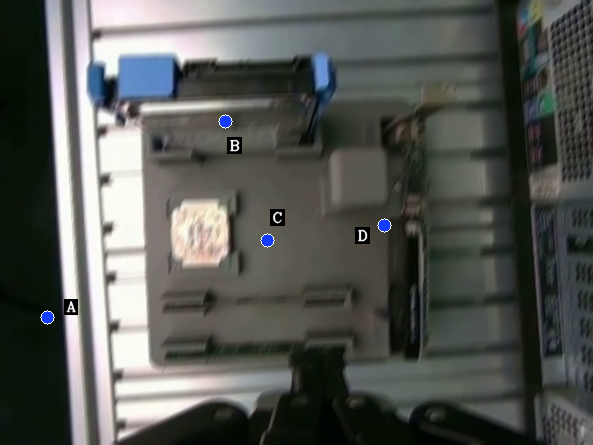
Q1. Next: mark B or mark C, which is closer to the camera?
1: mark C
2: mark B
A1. 2

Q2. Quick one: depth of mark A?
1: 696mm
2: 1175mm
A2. 2

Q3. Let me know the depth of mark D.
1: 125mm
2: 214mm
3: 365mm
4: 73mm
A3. 3

